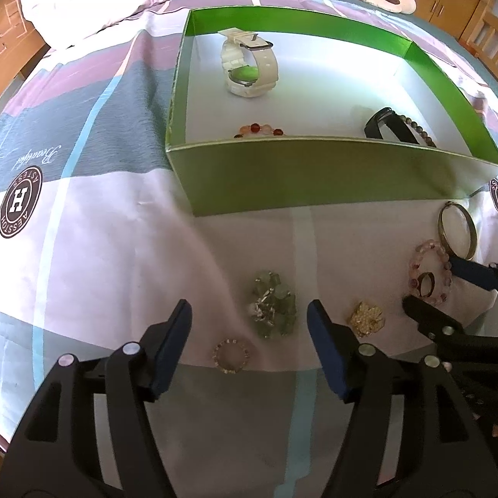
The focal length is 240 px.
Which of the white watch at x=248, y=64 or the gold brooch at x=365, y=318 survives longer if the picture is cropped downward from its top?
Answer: the gold brooch
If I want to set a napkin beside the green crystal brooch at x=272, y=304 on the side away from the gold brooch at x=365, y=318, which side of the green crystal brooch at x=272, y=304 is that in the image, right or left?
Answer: left
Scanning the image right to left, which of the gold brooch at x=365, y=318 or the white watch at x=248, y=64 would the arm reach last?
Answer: the white watch
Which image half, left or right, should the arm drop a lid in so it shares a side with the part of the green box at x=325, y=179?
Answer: right
